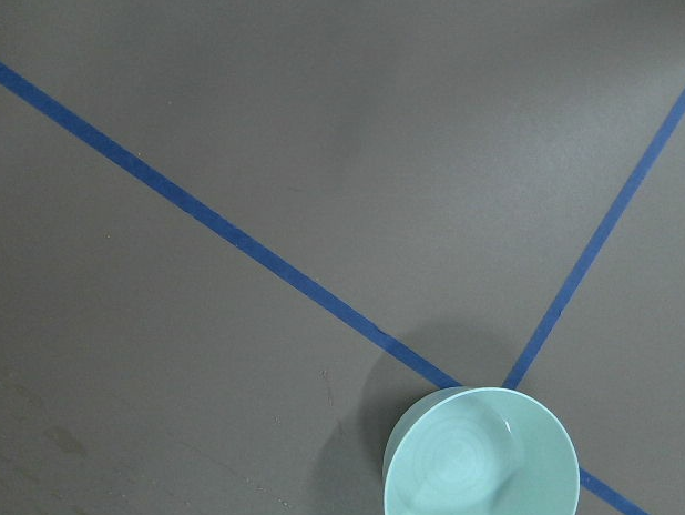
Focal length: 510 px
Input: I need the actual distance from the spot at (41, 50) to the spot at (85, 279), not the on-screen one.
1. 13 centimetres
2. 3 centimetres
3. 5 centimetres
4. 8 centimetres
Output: 1
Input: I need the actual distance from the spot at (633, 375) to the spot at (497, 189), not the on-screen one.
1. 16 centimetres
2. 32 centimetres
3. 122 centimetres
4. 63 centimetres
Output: 1
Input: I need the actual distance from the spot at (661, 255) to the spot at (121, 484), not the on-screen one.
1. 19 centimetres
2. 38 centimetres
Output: 2
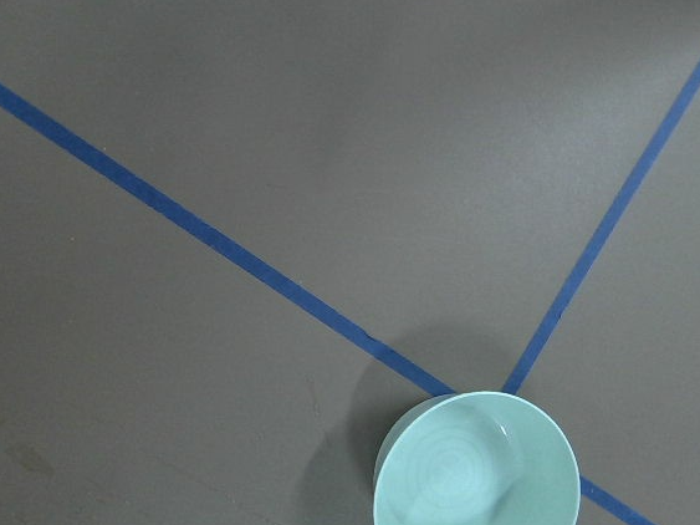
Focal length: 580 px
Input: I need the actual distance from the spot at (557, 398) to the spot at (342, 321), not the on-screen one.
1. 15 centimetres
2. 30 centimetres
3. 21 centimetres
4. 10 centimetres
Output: 1
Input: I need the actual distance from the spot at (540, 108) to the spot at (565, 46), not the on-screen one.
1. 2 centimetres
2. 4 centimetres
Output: 2
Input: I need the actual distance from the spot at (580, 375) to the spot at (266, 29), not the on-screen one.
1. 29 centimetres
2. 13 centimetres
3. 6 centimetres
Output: 1
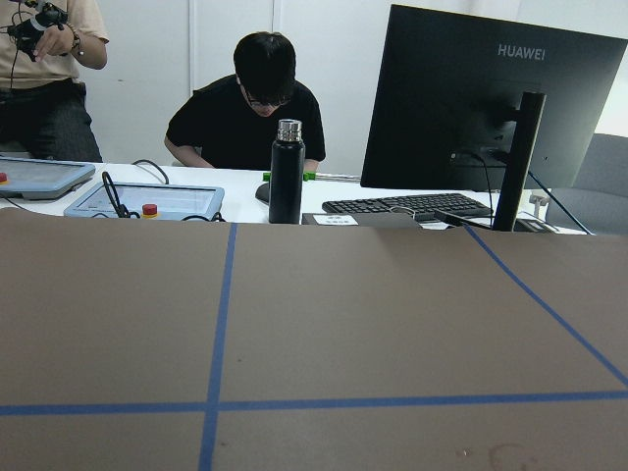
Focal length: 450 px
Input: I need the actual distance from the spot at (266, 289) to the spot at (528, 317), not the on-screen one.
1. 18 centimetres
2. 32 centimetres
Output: 2
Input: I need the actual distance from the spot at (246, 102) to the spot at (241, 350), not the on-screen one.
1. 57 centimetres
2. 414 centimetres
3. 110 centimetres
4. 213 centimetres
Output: 3
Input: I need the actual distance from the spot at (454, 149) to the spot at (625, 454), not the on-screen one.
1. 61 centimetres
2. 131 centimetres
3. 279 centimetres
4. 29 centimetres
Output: 1
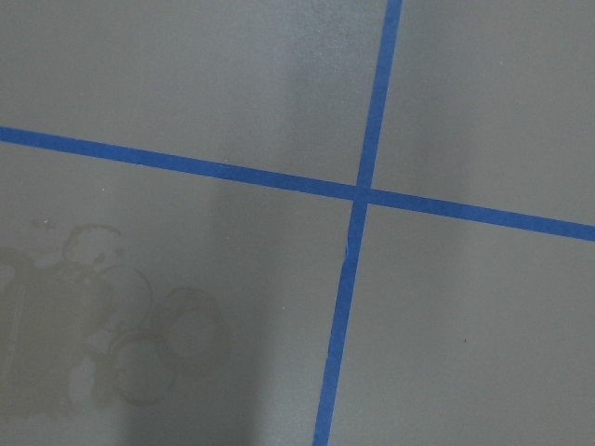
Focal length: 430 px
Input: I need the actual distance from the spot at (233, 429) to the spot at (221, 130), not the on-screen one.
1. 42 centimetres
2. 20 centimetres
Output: 2
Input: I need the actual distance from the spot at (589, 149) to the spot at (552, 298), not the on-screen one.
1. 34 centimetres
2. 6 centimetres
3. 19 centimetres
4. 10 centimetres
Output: 4
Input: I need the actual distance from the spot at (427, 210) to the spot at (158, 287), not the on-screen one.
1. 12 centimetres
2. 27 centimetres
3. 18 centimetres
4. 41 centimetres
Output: 3
